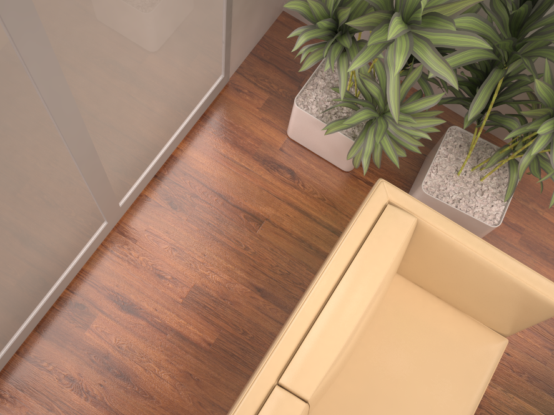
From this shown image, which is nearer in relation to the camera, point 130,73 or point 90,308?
point 130,73

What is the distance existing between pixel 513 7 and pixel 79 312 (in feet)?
7.31

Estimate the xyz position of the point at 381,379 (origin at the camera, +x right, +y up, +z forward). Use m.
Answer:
(0.43, -0.71, 2.24)

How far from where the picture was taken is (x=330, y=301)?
1.93 meters

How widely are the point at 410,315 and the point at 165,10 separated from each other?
1.57 meters

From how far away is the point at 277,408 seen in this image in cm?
176

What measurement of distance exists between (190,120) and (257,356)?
1.27 metres

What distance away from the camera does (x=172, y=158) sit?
9.77 ft

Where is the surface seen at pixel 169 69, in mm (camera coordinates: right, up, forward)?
(-457, 582, 2414)

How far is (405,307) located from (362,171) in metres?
0.94

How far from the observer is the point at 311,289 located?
6.46 ft

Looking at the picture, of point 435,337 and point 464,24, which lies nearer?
point 464,24

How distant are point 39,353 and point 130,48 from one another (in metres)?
1.47

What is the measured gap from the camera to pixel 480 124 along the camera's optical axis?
270 centimetres

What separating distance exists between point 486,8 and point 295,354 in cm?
141

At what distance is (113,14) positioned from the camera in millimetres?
1824

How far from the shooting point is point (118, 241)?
2.77m

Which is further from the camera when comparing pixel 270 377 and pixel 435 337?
pixel 435 337

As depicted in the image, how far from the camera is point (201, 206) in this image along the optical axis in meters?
2.89

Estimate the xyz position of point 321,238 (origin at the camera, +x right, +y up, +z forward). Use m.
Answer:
(0.24, -0.16, 2.90)

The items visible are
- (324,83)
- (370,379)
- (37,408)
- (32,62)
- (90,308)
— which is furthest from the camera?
(324,83)

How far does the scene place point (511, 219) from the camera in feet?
10.0

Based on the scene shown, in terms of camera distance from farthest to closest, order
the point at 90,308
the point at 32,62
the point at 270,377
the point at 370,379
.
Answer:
the point at 90,308 → the point at 370,379 → the point at 270,377 → the point at 32,62
